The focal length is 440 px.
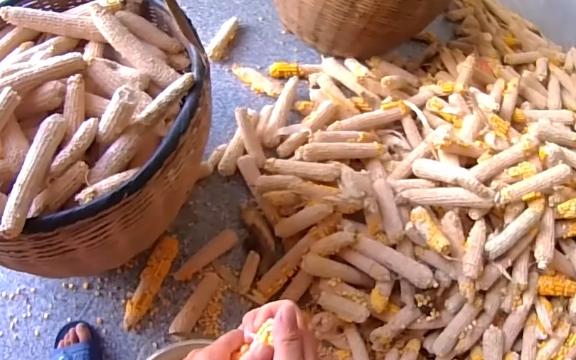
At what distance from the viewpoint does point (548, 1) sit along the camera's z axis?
1.621 m

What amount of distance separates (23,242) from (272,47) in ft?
3.177

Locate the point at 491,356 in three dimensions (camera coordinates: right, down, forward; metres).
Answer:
(0.409, 0.350, 0.764)

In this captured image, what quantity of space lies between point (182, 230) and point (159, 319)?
204 millimetres

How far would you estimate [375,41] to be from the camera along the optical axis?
114.1 centimetres

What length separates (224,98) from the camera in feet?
3.783

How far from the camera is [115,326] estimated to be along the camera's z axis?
82.1 centimetres

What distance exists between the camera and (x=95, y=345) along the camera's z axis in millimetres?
783

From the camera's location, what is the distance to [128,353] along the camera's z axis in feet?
2.645

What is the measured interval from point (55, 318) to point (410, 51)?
4.305 feet

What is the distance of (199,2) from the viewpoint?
127.8 cm

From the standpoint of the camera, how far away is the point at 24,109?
55.2 centimetres

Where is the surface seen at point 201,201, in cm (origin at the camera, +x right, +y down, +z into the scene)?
(-20.0, 4.5, 100.0)

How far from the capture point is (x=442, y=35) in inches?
64.75

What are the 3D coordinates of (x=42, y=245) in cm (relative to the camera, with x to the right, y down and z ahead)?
(-33.0, 7.1, 51.3)

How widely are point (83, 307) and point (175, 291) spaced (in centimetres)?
20.7
